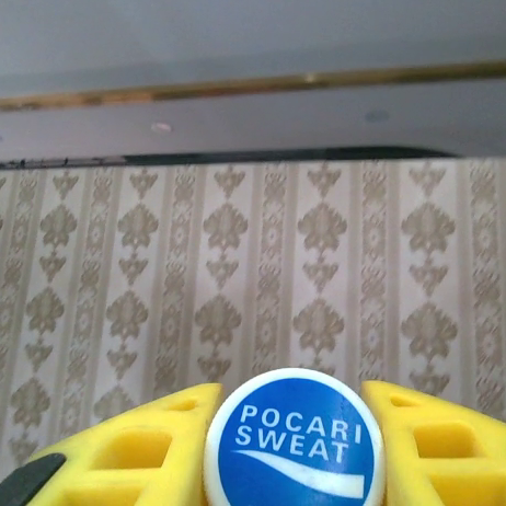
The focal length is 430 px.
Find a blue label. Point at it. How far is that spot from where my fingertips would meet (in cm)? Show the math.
Where the fingertips would meet: at (291, 405), depth ≈ 9.3 cm
Blue label: at (308, 428), depth ≈ 7.2 cm
Ahead = object depth − fingertip depth = 7.2 − 9.3 = -2.1 cm
Right of the fingertips ≈ 0.3 cm
Down from the fingertips ≈ -0.4 cm
Distance = √(ahead² + right² + down²) = √((-2.1)² + 0.3² + (-0.4)²) = 2.2 cm
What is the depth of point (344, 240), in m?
0.587
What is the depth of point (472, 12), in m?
1.627
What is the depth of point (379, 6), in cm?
162.2
